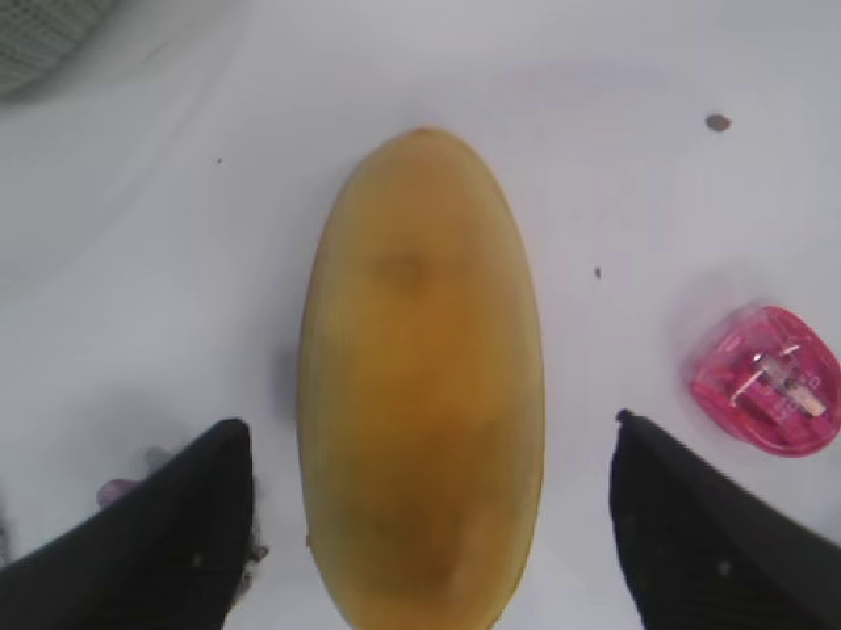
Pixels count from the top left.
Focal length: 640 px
The bread @ 421,381 relative to the end effector axis, up/down, as seen from the wrist camera? No need to be exact. Go 1 cm up.
Tell me the distance from the camera to the bread @ 421,381. No need to be exact. Around 13 cm.
